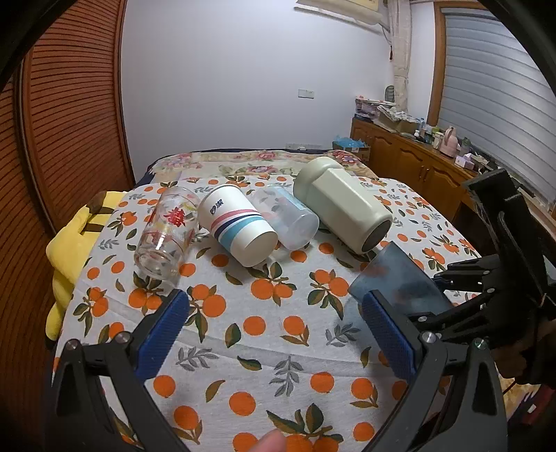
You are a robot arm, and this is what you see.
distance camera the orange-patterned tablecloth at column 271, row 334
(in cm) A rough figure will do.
18 centimeters
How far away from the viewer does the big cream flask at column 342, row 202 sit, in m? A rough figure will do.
0.26 meters
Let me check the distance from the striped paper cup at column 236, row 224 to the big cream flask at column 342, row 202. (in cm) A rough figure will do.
13 centimeters
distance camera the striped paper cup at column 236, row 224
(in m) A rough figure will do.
0.22 meters
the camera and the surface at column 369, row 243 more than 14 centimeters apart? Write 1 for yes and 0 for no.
1
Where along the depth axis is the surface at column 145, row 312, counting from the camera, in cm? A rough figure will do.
18 centimeters
